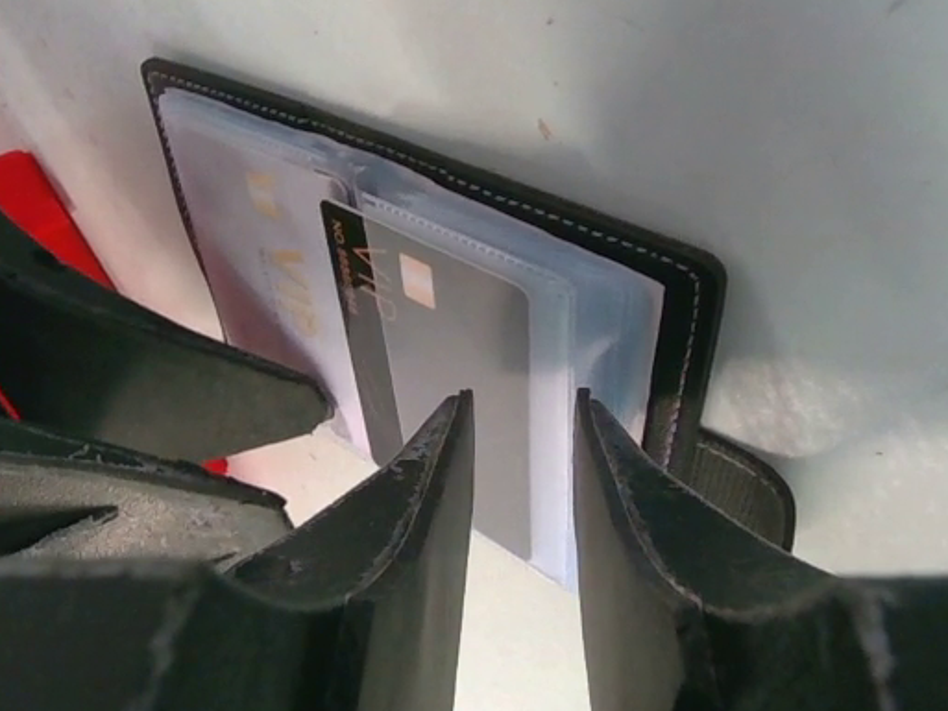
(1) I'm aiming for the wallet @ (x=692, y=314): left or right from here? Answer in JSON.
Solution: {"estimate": "right"}
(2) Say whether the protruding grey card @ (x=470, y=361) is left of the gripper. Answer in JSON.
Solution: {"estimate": true}
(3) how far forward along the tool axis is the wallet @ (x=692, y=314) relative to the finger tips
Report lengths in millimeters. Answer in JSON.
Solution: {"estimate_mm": 5}
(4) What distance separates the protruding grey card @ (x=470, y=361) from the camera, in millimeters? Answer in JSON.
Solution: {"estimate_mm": 169}
